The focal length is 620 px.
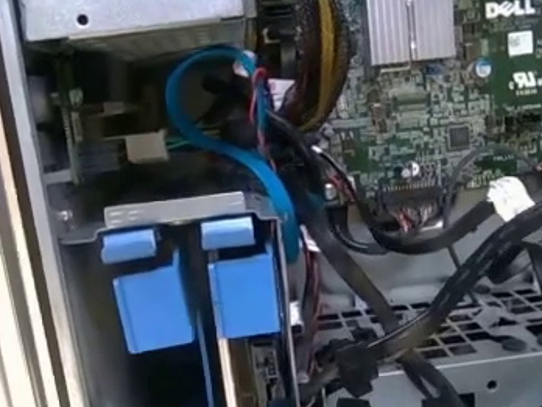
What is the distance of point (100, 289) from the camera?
0.226 m

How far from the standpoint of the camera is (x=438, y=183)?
1.094 ft

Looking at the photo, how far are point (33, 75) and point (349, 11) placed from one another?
0.601 feet

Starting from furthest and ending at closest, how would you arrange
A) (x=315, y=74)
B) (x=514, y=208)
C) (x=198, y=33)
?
(x=315, y=74) → (x=514, y=208) → (x=198, y=33)

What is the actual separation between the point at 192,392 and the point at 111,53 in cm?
18.0

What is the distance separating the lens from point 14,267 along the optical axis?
35.2 centimetres

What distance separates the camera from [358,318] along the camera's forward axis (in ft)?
1.094

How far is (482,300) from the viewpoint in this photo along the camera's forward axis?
32.1cm

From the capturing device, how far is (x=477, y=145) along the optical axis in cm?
33.2

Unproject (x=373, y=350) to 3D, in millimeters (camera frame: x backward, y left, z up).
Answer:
(-226, -38, -54)

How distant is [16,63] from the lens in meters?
0.170

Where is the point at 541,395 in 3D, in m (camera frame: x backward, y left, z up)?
(-0.271, -0.121, -0.086)

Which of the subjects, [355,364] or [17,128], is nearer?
[17,128]

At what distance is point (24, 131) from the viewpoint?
174 mm

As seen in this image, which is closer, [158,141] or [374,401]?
[158,141]

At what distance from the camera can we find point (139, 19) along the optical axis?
0.174m

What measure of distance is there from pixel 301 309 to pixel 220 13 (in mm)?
135

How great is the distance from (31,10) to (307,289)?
16.1 centimetres

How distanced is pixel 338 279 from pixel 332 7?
0.536 feet

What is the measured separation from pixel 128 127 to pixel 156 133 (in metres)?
0.012

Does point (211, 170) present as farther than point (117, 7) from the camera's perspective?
Yes

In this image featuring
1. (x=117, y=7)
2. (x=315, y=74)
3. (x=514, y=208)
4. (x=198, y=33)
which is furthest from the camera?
(x=315, y=74)

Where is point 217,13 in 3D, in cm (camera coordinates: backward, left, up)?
(-17.5, 1.5, 5.3)
